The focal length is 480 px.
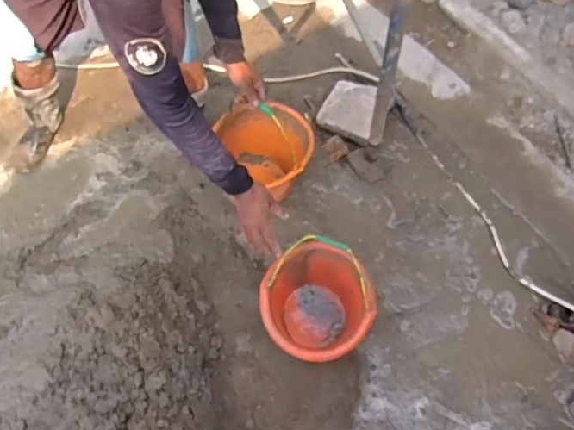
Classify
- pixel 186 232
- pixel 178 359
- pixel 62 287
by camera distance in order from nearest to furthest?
1. pixel 178 359
2. pixel 62 287
3. pixel 186 232

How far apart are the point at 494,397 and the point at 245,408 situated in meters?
0.647

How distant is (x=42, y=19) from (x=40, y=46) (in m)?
0.084

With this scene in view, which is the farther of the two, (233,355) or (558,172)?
(558,172)

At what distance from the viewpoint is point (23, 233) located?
1.463 m

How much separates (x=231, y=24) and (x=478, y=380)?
1091 mm

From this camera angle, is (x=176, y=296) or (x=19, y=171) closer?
(x=176, y=296)

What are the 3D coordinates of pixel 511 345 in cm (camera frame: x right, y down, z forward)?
(61.1, 35.6, 132.0)

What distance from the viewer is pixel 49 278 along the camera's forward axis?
1341 millimetres

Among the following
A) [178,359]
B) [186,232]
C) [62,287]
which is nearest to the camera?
[178,359]

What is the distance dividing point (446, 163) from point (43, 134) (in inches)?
52.24

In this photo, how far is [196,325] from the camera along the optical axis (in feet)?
4.267

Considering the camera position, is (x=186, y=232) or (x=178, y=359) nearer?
(x=178, y=359)

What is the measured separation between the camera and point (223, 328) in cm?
134.5

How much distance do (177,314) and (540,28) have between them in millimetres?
1642

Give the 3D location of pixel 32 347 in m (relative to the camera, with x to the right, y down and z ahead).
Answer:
(-0.668, 0.348, 1.247)

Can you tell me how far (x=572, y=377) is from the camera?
50.32 inches

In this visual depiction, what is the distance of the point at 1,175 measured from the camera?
1.565 m

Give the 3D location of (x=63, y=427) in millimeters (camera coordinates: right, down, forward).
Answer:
(-520, 494, 1107)

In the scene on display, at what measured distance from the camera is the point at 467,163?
5.169ft

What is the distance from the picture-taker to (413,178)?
5.112 ft

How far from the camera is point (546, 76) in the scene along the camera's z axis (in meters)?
1.715

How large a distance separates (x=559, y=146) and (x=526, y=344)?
70.3cm
